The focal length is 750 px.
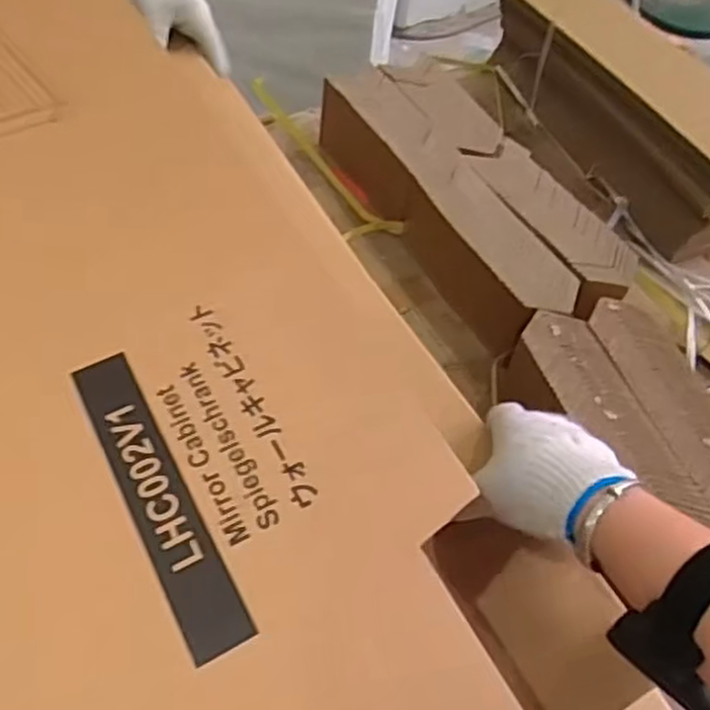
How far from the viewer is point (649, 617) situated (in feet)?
1.33

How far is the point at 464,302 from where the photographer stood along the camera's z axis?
35.02 inches

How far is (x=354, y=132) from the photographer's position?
0.98m

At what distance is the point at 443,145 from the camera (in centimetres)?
92.2

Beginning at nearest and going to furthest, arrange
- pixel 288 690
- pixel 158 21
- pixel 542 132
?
pixel 288 690 < pixel 158 21 < pixel 542 132

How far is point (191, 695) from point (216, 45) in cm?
70.0

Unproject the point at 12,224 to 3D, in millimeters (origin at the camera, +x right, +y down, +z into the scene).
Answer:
(-247, -94, 539)

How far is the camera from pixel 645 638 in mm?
418

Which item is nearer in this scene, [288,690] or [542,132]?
[288,690]

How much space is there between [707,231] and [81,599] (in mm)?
834

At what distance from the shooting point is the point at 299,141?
1.09m

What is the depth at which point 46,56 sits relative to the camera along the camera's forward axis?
2.075ft

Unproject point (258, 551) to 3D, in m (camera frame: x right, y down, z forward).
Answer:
(-0.052, 0.106, 0.403)

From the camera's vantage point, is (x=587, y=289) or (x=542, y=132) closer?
(x=587, y=289)

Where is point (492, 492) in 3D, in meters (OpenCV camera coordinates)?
(0.087, 0.087, 0.471)

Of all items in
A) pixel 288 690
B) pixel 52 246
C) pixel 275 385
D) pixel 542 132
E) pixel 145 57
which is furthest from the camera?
pixel 542 132

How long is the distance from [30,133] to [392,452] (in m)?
0.40

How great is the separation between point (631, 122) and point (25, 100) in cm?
73.4

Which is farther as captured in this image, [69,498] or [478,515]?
[478,515]

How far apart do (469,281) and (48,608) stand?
1.956 feet

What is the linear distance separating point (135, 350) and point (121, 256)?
0.280 ft

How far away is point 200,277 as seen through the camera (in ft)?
1.67

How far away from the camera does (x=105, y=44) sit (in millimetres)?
643
